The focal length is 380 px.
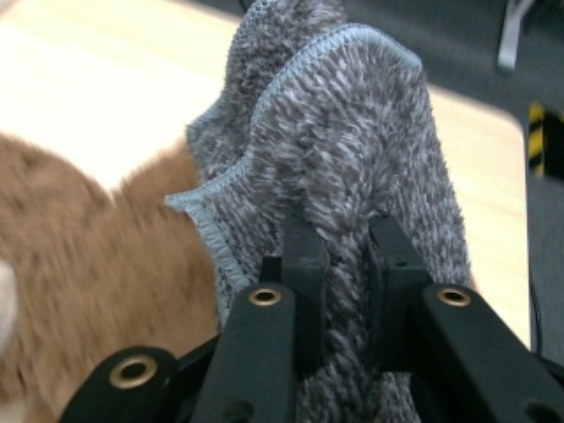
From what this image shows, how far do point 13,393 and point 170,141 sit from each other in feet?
0.68

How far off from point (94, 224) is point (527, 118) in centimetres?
160.4

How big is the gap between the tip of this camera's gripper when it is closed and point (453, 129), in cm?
32.4

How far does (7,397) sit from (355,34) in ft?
0.67

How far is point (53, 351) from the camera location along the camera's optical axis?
0.567 feet

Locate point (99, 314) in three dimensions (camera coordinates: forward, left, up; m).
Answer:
(0.179, 0.083, -0.047)

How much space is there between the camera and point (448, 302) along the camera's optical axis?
6.7 centimetres

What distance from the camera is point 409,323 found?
0.244 ft

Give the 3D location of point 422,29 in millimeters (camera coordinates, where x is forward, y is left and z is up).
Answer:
(1587, -596, 775)

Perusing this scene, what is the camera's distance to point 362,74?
8.9cm

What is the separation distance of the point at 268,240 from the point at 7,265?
137 millimetres

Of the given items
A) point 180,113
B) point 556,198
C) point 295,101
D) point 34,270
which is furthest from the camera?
point 556,198

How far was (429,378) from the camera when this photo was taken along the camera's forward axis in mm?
67

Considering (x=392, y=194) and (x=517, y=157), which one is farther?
(x=517, y=157)

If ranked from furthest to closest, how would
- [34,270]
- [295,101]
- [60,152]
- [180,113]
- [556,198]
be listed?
[556,198], [180,113], [60,152], [34,270], [295,101]

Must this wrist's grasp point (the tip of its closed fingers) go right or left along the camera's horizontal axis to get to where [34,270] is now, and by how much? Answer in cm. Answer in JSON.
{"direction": "left", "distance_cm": 12.5}

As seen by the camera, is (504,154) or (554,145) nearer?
(504,154)

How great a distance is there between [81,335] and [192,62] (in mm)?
284

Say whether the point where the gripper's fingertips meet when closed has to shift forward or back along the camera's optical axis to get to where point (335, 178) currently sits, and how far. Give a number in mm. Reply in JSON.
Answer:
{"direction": "back", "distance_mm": 25}

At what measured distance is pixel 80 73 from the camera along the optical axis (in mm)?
350

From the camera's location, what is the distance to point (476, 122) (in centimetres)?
39.0

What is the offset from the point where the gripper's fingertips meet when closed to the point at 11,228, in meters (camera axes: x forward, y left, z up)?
(0.067, 0.137, -0.001)

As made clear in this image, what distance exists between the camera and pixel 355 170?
0.09 m

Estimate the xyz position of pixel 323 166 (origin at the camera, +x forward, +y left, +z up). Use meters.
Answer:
(0.088, -0.010, 0.010)

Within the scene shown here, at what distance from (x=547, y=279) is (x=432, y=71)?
0.86 metres

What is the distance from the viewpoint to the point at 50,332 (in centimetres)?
17.3

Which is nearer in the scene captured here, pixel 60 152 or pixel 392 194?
pixel 392 194
